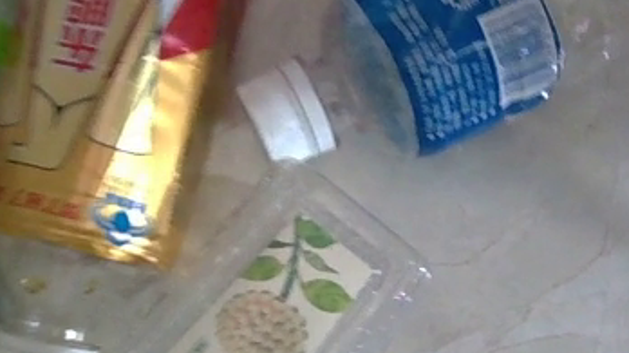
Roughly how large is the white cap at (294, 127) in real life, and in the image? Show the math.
Real span: about 3.0 cm
Edges: (267, 73), (310, 158)
Apparent span = sqrt((310 - 267)^2 + (158 - 73)^2) = 95 px
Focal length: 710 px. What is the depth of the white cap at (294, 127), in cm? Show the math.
Distance = focal length * real span / apparent span = 710 * 3.0 / 95 = 22.4 cm
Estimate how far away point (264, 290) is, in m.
0.188
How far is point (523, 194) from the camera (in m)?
0.249
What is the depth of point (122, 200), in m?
0.197
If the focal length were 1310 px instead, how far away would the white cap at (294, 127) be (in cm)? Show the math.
Distance = focal length * real span / apparent span = 1310 * 3.0 / 95 = 41.4 cm
